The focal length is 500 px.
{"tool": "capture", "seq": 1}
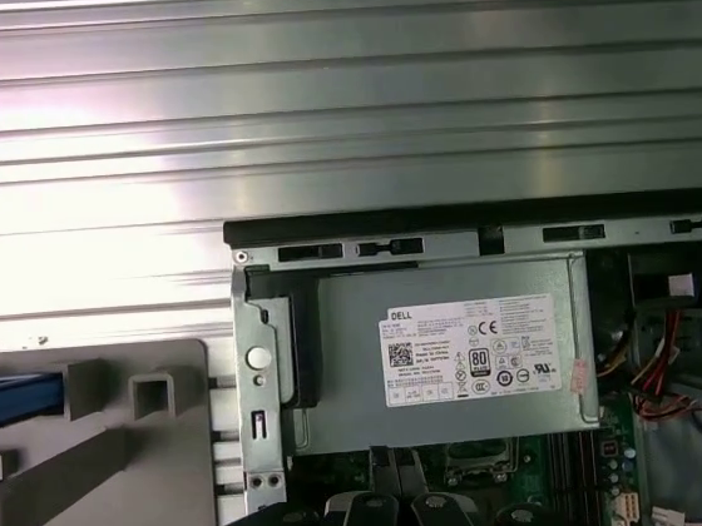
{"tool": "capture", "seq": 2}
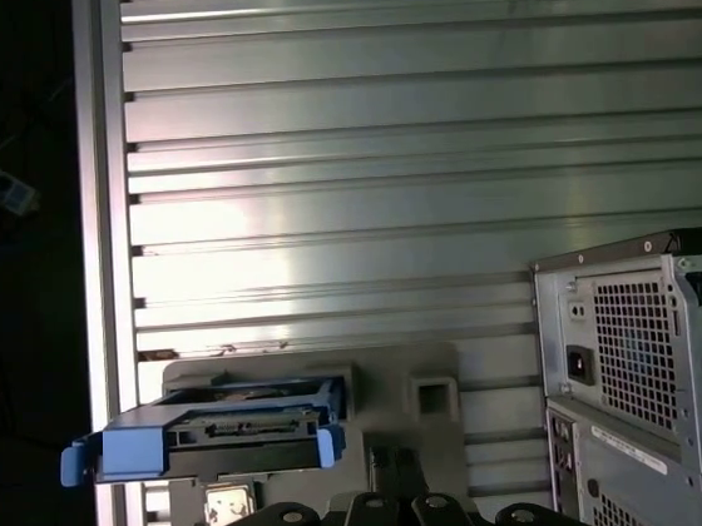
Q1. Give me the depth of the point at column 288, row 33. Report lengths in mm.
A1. 391 mm.

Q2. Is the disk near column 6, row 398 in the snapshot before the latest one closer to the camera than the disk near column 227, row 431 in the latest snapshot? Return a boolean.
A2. False

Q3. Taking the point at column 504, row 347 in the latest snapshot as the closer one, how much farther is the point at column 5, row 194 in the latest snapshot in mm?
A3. 842 mm.

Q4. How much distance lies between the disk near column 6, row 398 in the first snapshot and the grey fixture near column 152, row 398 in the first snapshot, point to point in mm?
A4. 86 mm.

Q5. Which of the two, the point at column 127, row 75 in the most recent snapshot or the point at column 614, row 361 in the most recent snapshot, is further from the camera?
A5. The point at column 127, row 75 in the most recent snapshot.

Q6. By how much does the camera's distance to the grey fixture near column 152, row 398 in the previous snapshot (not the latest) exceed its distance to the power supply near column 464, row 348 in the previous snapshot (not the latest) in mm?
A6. 129 mm.

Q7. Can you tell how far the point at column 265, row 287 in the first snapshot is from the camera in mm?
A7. 205 mm.

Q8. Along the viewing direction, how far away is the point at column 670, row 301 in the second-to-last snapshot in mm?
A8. 217 mm.

